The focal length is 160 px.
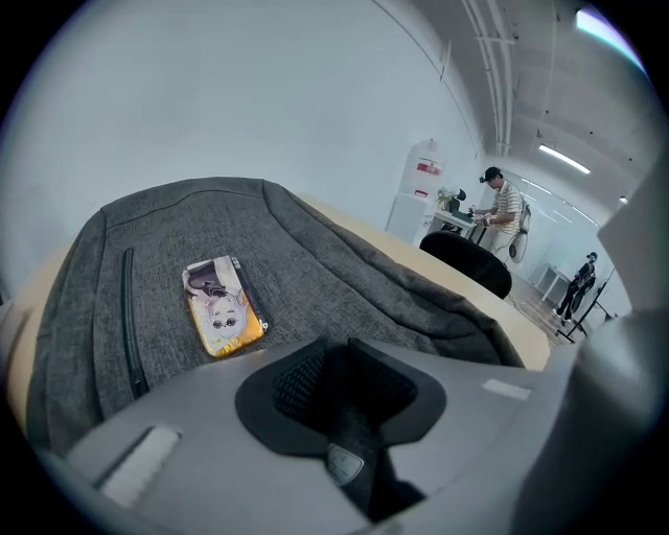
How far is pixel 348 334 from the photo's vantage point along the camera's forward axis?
0.113 metres

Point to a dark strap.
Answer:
(352, 440)

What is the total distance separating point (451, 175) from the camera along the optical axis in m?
1.601

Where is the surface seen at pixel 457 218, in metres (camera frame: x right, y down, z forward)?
(1.297, -0.495, 1.408)

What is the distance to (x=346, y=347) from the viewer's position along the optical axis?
0.107 metres

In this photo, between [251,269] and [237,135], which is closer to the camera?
[251,269]

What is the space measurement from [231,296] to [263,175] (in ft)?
2.148

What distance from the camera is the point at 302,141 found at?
0.582 meters

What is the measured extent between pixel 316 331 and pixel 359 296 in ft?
0.153

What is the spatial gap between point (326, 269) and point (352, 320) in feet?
0.173

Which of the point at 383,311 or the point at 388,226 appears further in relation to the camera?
the point at 388,226

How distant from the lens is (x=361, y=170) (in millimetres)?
848

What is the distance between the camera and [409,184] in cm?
106.9

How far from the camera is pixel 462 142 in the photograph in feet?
4.607

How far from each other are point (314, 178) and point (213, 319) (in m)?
0.780

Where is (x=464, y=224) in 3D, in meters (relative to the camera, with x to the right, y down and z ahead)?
(1.307, -0.418, 1.316)

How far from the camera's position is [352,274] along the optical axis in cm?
14.5

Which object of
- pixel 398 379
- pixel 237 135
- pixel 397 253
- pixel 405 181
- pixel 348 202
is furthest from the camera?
pixel 405 181
